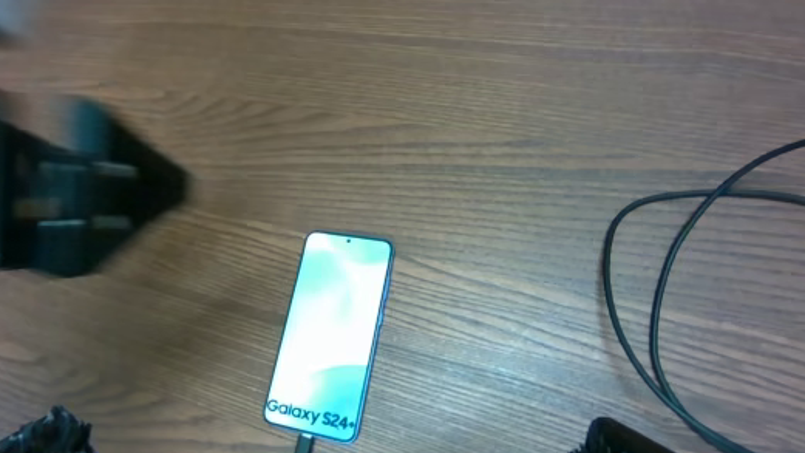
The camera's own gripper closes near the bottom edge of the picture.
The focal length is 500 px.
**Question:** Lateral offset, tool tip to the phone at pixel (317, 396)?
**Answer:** 20 mm left

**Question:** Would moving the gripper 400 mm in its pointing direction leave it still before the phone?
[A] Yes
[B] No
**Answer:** [B] No

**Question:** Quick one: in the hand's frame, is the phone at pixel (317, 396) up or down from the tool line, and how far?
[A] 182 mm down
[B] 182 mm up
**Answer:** [A] 182 mm down

